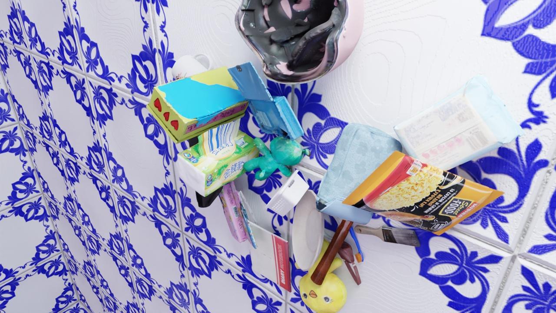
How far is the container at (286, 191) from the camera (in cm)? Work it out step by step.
Edges: (300, 171), (268, 209)
Physical size parallel to the image plane: about 11.9 cm
Apparent size = sqrt((300 - 268)^2 + (209 - 171)^2) = 50 px
Focal length: about 400 px
Distance = focal length * physical size / apparent size = 400 * 11.9 / 50 = 95.2 cm
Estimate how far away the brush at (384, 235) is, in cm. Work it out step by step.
Edges: (354, 228), (418, 239)
Physical size parallel to the image plane: about 14.1 cm
Apparent size = sqrt((418 - 354)^2 + (239 - 228)^2) = 65 px
Distance = focal length * physical size / apparent size = 400 * 14.1 / 65 = 86.8 cm
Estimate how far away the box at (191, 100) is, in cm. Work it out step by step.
Edges: (154, 117), (236, 83)
Physical size parallel to the image plane: about 20.8 cm
Apparent size = sqrt((236 - 154)^2 + (117 - 83)^2) = 89 px
Distance = focal length * physical size / apparent size = 400 * 20.8 / 89 = 93.5 cm
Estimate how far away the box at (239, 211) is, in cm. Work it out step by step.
Edges: (231, 182), (254, 248)
Physical size parallel to the image plane: about 20.1 cm
Apparent size = sqrt((254 - 231)^2 + (248 - 182)^2) = 70 px
Distance = focal length * physical size / apparent size = 400 * 20.1 / 70 = 114.9 cm
